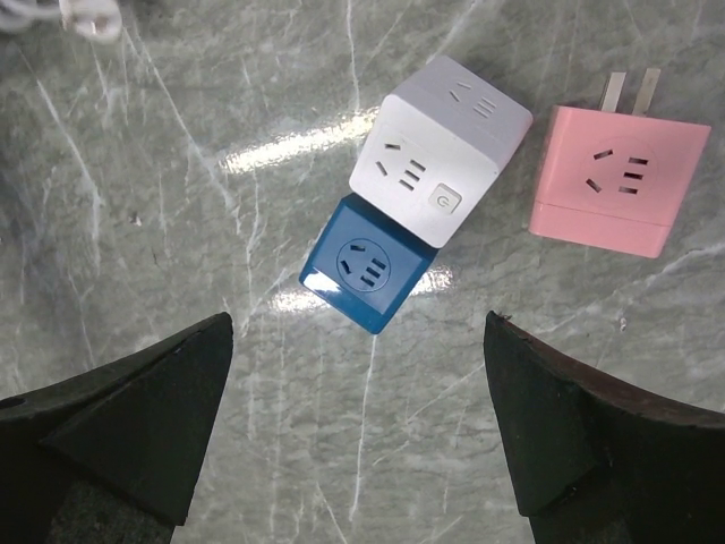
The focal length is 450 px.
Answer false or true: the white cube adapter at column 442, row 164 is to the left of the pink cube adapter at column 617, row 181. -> true
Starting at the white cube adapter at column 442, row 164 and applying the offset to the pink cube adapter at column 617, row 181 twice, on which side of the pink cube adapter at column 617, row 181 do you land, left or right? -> right
